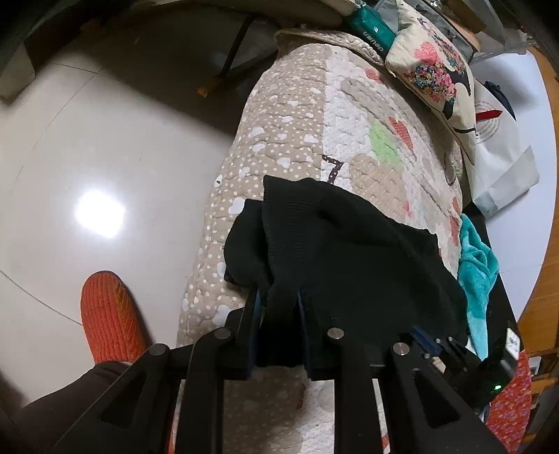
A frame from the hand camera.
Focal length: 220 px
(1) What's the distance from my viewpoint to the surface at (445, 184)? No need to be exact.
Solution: 0.45 meters.
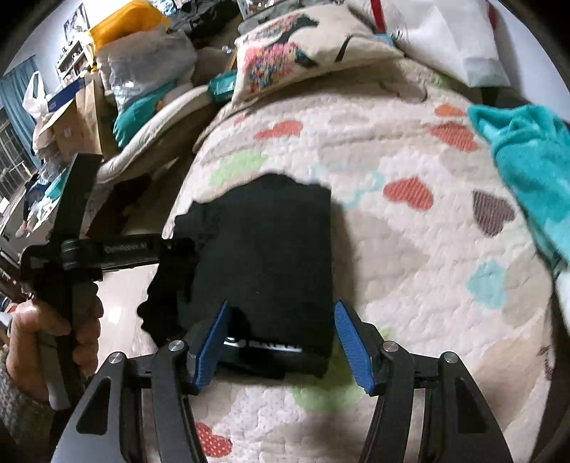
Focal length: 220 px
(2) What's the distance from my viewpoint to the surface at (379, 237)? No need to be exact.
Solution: 0.21 meters.
